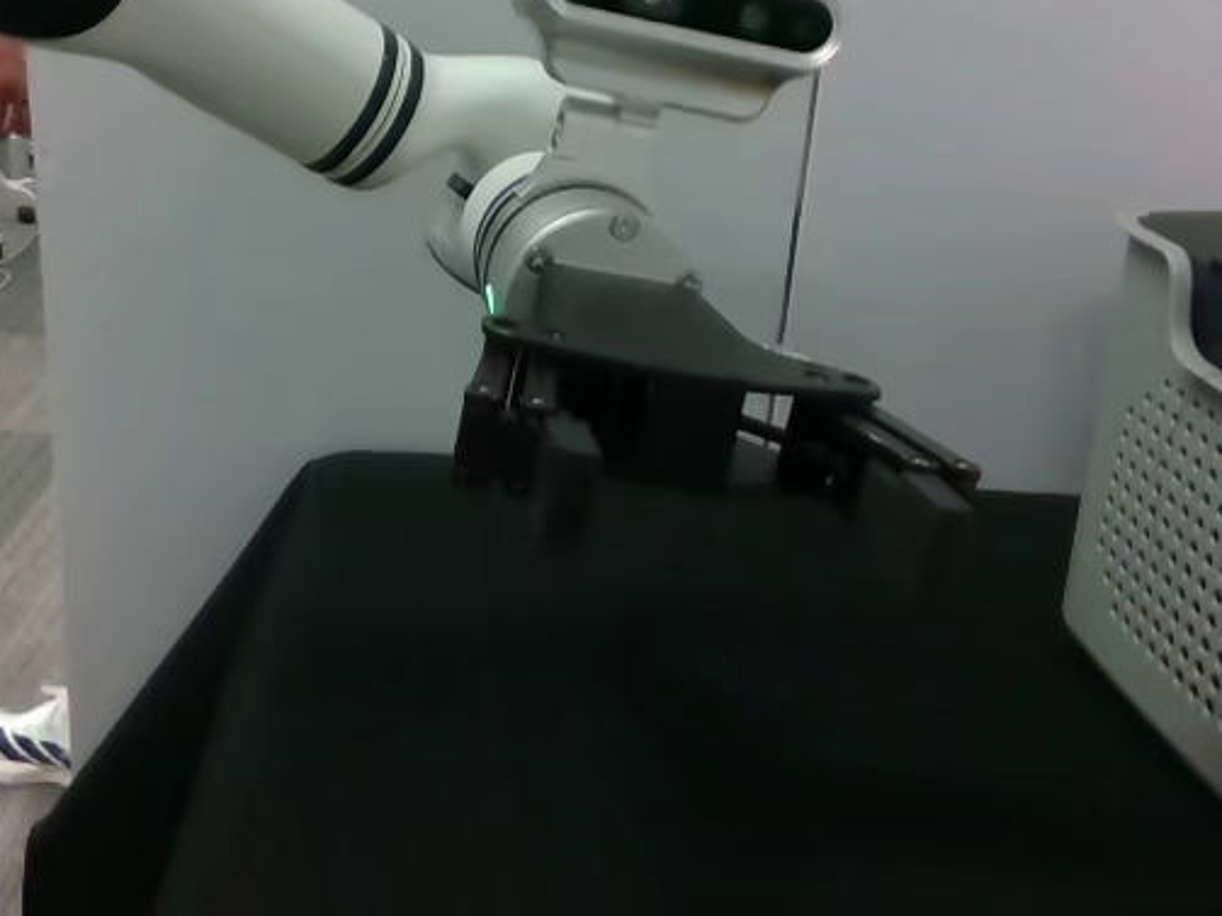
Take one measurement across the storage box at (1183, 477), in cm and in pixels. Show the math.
True size ≈ 23.6 cm
Edge pixels: (1183, 212), (1183, 759)
Size in the image = 759 - 212 = 547 px
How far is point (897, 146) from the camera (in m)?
0.775
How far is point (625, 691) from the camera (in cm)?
62.3
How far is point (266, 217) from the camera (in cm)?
79.2
